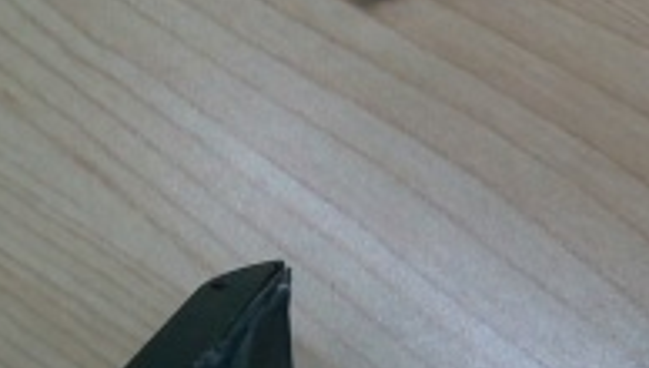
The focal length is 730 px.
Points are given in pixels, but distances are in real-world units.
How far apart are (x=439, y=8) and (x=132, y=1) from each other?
0.196 ft

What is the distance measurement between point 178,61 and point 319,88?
27 mm

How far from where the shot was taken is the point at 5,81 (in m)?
0.149

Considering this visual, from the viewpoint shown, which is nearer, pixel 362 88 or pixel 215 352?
pixel 215 352

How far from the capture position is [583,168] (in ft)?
0.390

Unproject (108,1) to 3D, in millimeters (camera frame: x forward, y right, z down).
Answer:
(155, -40, -35)

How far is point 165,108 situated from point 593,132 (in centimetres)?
7.6

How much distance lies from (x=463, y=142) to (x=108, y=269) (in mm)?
62

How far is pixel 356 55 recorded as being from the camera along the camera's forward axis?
13.9 cm

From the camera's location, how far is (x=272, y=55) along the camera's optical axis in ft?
0.466

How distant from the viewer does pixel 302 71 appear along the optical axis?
0.139 m

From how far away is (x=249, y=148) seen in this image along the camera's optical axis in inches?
5.21

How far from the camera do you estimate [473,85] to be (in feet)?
0.430

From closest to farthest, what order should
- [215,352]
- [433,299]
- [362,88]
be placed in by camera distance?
[215,352], [433,299], [362,88]

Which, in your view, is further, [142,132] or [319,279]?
[142,132]

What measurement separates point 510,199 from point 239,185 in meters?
0.046

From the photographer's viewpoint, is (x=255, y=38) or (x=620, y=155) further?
(x=255, y=38)

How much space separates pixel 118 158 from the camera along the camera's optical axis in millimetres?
136

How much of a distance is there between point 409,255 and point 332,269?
0.012 metres

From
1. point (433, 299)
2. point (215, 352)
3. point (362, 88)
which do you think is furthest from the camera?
point (362, 88)

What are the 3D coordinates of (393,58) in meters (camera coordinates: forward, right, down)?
(0.137, 0.013, -0.023)

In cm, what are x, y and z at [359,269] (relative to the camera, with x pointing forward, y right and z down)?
(11.7, 0.6, 1.4)

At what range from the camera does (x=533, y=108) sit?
126mm
